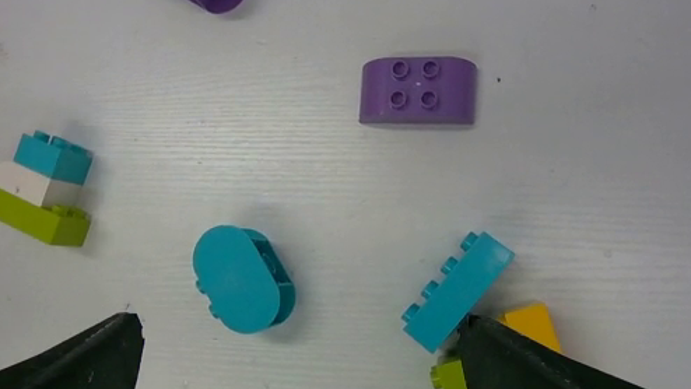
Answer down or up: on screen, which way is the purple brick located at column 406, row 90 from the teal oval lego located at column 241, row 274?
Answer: Up
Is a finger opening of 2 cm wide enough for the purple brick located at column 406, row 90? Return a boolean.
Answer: False
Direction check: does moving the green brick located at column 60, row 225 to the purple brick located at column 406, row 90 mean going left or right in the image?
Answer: Right
